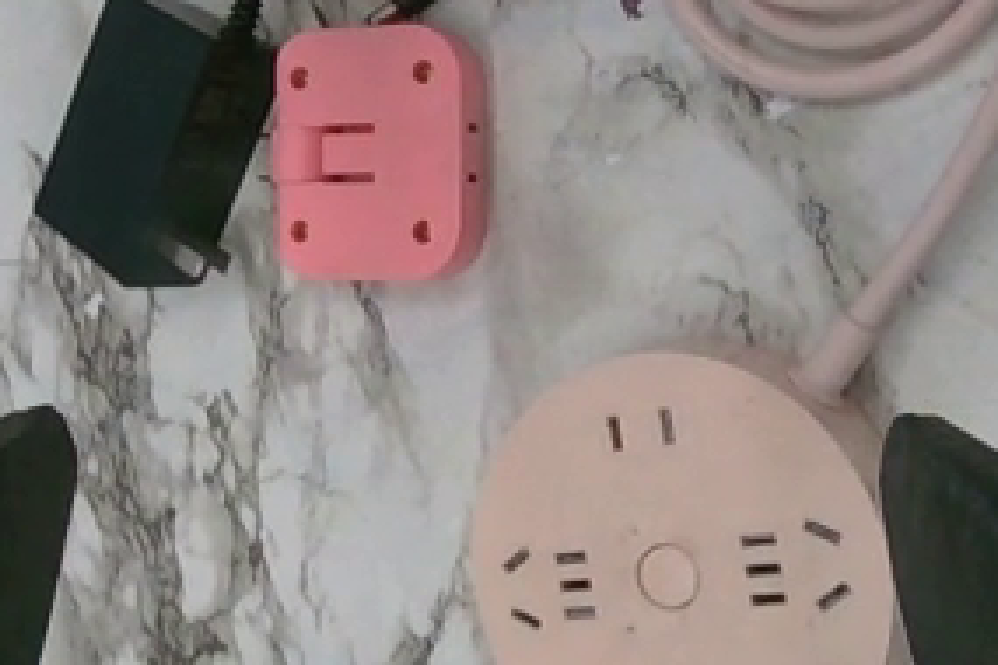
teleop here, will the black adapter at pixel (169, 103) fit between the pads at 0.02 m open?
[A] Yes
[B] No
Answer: B
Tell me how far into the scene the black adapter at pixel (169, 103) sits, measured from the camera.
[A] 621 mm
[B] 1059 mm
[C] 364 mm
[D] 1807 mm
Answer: C
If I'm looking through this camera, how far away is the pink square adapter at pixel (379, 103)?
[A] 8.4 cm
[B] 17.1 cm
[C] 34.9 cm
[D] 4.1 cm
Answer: C
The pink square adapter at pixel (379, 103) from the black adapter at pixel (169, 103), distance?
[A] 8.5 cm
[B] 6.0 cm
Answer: B
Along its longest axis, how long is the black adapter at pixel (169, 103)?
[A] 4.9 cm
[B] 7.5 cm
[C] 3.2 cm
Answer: B
